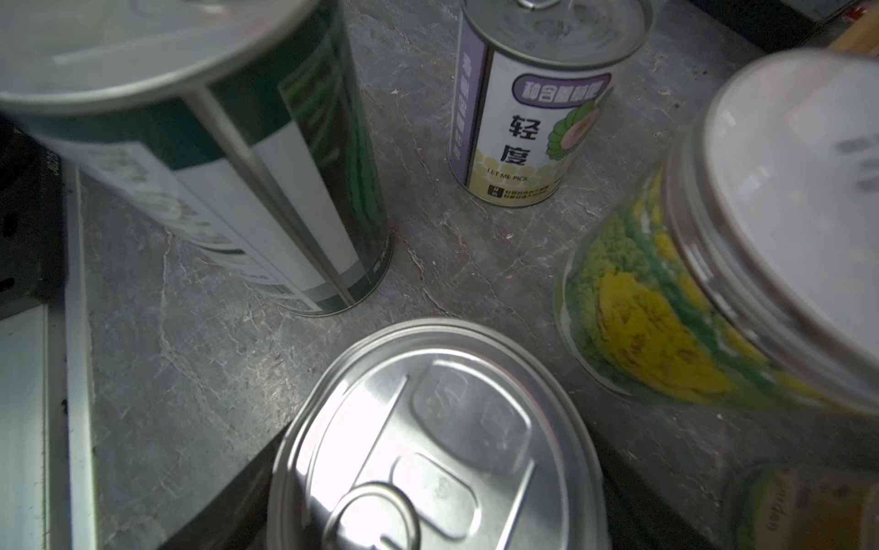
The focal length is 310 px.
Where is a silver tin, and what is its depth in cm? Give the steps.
Pixel: (437, 449)
Endpoints: (286, 434), (588, 434)
Span in pixels = 588 - 286 = 302 px
Actual span ~ 7.7 cm
Distance from the camera = focal length * actual span / span in pixels = 310 * 7.7 / 302 = 7.9 cm
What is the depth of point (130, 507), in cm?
12.6
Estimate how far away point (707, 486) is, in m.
0.13
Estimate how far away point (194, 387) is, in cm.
14.2
